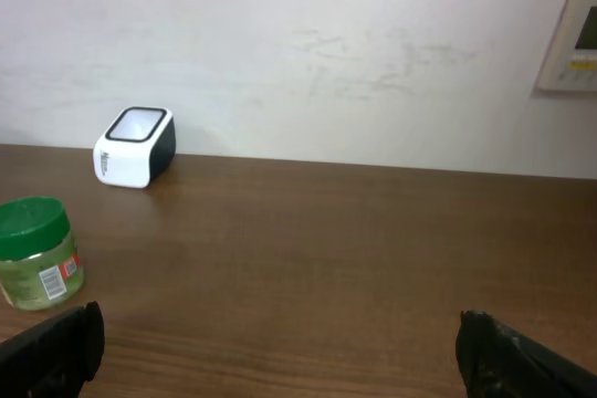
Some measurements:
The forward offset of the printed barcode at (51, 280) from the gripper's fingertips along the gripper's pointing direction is 0.180 m.
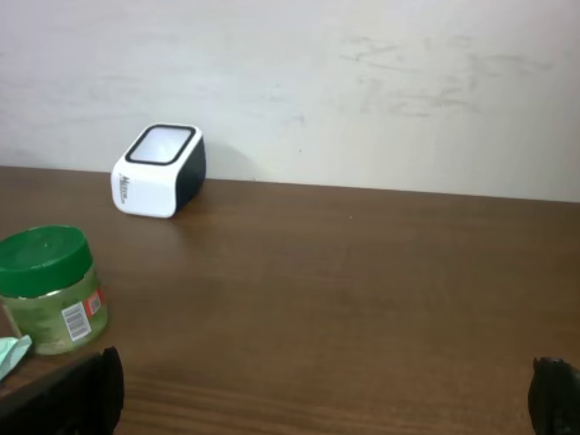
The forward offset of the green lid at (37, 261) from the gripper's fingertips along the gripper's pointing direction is 0.183 m.
